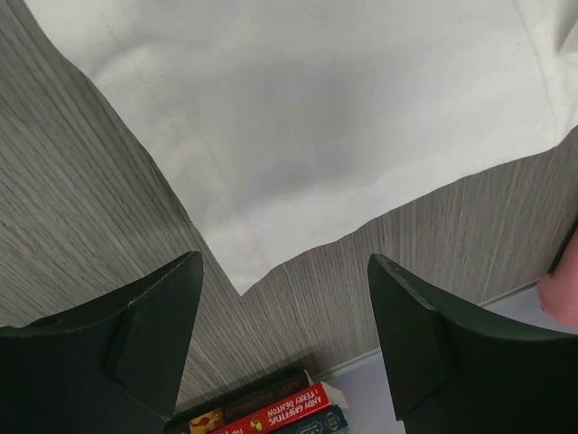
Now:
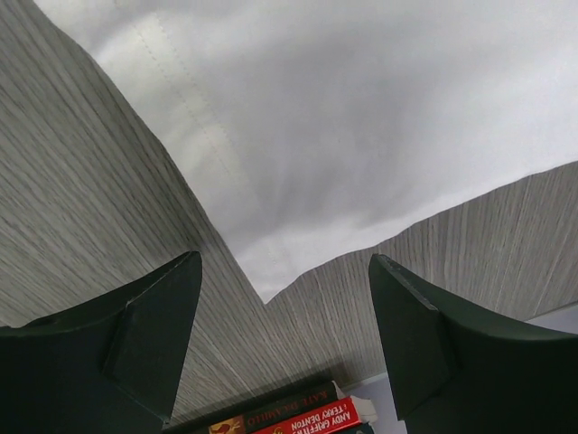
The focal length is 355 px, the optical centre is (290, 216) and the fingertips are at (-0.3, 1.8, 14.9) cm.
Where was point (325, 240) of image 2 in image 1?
[293, 236]
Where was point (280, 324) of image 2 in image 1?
[254, 316]
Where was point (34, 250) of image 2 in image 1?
[28, 251]
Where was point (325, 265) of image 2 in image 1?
[294, 259]
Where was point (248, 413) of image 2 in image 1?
[227, 405]
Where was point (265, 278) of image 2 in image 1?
[240, 271]
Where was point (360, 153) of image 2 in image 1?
[320, 160]
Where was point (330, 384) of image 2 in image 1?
[303, 374]
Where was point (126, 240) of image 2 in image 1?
[114, 240]
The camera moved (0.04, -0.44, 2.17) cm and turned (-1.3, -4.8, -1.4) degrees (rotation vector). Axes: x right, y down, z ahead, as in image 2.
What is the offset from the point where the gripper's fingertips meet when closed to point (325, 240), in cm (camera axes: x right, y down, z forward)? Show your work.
Match in image 1: (293, 236)
Lens distortion: small, but the parallax is too slight for a reliable depth
Estimated depth: about 16.9 cm
Right of the camera = (x - centre x) * depth / focal length = (325 - 290) * 16.9 / 355 = 1.7 cm
Down from the camera = (y - centre y) * depth / focal length = (240 - 216) * 16.9 / 355 = 1.1 cm
From the fingertips = (right, down, depth) - fingertips = (1.7, 1.1, 16.9) - (-0.3, 1.8, 14.9) = (2.0, -0.7, 2.0) cm
Between the fingers? no
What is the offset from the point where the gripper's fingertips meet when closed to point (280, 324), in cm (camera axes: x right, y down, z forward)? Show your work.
Match in image 1: (254, 316)
Lens distortion: small
With the camera's turn undone = (254, 316) rotated by (1.3, 4.8, 1.4) degrees = (282, 306)
Disparity in y = 306 - 324 = -18 px
Pixels from centre = 306 - 216 = 90 px
Depth = (focal length * move down - pixels from centre * move ahead) / disparity = (355 * (-0.44) - 90 * 2.17) / (-18) = (-156.2 - 195.3) / (-18) = -351.5 / (-18) = 19.5 cm
Right of the camera = (x - centre x) * depth / focal length = (280 - 290) * 19.5 / 355 = -0.5 cm
Down from the camera = (y - centre y) * depth / focal length = (324 - 216) * 19.5 / 355 = 5.9 cm
From the fingertips = (right, down, depth) - fingertips = (-0.5, 5.9, 19.5) - (-0.3, 1.8, 14.9) = (-0.2, 4.1, 4.6) cm
Between the fingers? no
